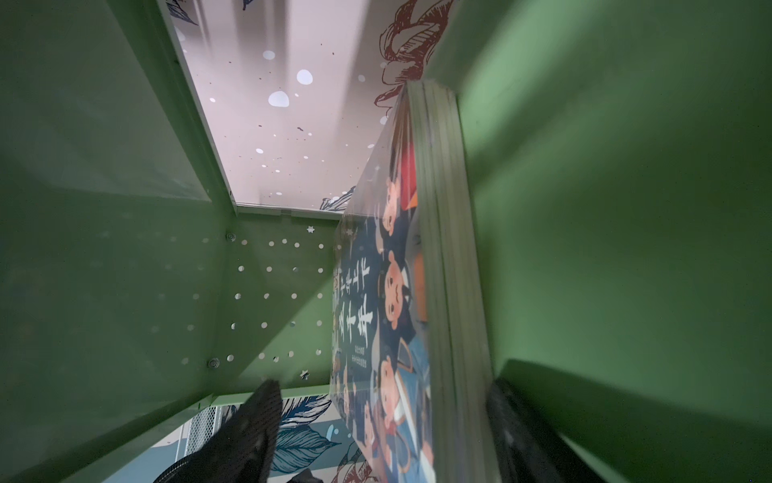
Q1. How far ahead of your fingertips is the cover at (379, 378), counting only the way the gripper faces (m)? Reply in plain English.
A1. I'd say 0.034 metres.

Q2. Say how far the tool tip is from the cartoon book. (in m) Reply in plain English.
A2. About 0.041 metres.

Q3. aim check on the cover, tolerance 0.05 metres
(yes/no)
A3. Yes.

